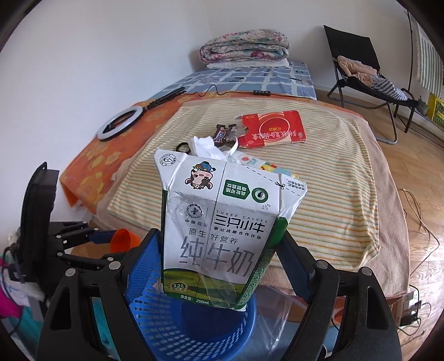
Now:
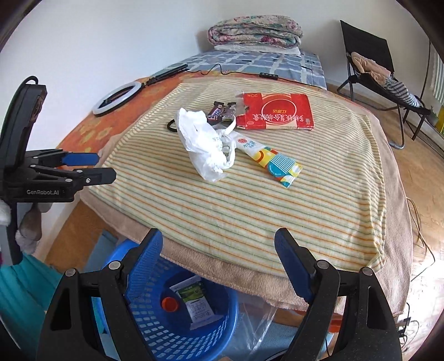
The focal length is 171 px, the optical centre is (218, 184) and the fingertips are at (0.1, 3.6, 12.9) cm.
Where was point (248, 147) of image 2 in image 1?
[251, 164]
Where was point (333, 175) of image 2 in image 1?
[326, 180]
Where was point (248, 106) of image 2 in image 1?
[247, 127]
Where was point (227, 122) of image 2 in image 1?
[230, 143]
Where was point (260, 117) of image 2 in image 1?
[258, 136]
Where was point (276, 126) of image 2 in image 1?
[273, 143]
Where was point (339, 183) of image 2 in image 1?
[332, 186]
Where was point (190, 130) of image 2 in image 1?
[204, 154]
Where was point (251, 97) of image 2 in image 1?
[249, 119]
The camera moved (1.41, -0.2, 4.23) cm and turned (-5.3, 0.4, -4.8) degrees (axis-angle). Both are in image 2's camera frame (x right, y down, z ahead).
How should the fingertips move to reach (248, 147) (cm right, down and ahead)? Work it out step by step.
Match in image 1: (251, 164)
Lens distortion: small
Corrected for the turn = (251, 164) rotated by (5.3, -0.4, 4.8) degrees = (252, 151)
Parallax in x = 252 - 248 = 4 px, too small to triangulate
Depth ≈ 25.3 cm
Right of the camera = (x - centre x) × depth / focal length = (248 - 218) × 25.3 / 171 = 4.4 cm
Down from the camera = (y - centre y) × depth / focal length = (147 - 184) × 25.3 / 171 = -5.5 cm
Offset = (right, down, depth) - fingertips = (4.4, -5.5, 25.3) - (0.1, 3.6, 12.9) = (4.3, -9.1, 12.4) cm
Between the fingers? no
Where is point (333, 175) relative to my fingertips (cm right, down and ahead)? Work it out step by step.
Match in image 1: (326, 180)
Lens distortion: too large to triangulate
Depth ≈ 22.6 cm
Right of the camera ≈ 18.2 cm
Down from the camera ≈ -1.4 cm
Offset = (right, down, depth) - fingertips = (18.2, -1.4, 22.6) - (0.1, 3.6, 12.9) = (18.1, -5.0, 9.7) cm
Between the fingers? no
